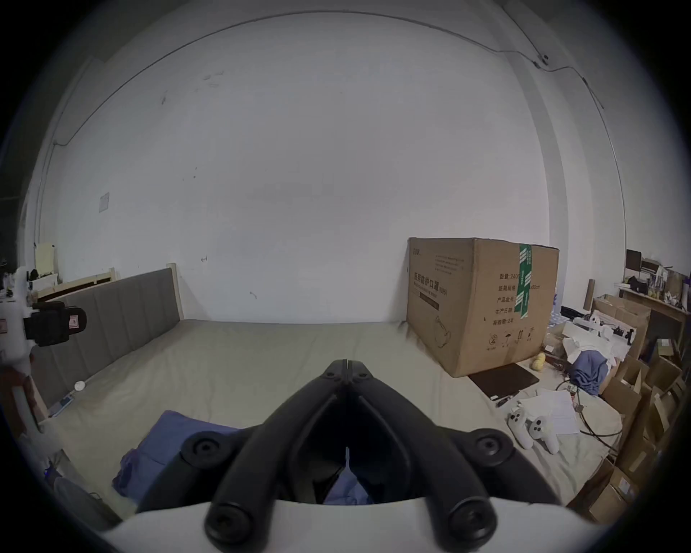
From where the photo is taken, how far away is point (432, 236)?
1.148 m

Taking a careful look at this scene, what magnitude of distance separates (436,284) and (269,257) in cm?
89.3

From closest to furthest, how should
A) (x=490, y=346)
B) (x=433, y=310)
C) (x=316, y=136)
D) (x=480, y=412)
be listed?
1. (x=480, y=412)
2. (x=490, y=346)
3. (x=433, y=310)
4. (x=316, y=136)

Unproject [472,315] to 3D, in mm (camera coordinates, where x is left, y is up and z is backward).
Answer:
(-418, -127, -585)

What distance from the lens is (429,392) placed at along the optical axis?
1.850 feet

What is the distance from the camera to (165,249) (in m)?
1.066

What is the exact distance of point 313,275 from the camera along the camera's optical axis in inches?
45.49

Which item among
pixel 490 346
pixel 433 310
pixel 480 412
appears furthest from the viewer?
pixel 433 310

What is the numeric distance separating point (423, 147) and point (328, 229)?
0.786 m

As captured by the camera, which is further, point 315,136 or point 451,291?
point 315,136

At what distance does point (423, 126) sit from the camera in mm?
1012

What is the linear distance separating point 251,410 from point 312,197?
103.1 centimetres

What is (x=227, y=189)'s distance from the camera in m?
1.038

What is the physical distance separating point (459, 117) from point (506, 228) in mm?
856

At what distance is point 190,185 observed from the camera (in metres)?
1.009

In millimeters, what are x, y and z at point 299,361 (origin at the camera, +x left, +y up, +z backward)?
(184, -341, -771)

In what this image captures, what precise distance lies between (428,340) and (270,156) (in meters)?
1.309

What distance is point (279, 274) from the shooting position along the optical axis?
114.5 centimetres

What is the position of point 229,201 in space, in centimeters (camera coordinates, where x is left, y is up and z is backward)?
(69.8, 45.2, -105.3)

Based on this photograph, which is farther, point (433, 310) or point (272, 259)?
point (272, 259)

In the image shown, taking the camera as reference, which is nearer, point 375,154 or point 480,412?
point 480,412

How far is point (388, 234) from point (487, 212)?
0.733m

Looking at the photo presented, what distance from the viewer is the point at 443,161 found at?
105.8 centimetres
